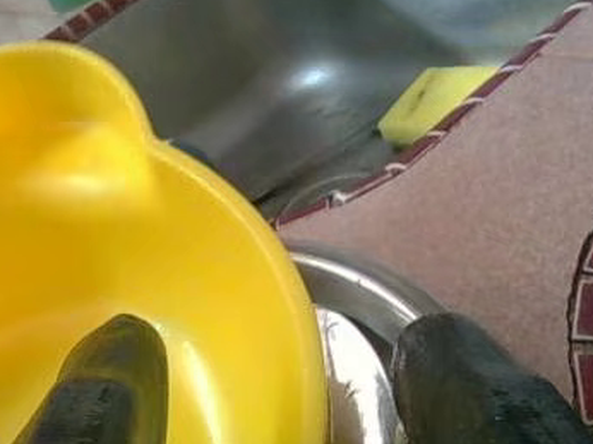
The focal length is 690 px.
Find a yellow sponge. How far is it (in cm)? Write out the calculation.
Location: (431, 98)
Endpoints: (384, 138), (466, 65)
Span in pixels = √((466 − 384)² + (138 − 65)²) = 110 px
Real span ≈ 7.5 cm
Distance = focal length × real span / span in pixels = 690 × 7.5 / 110 = 47.0 cm
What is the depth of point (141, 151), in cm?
13.2
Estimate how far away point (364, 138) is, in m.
0.55
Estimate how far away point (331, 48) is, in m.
0.60
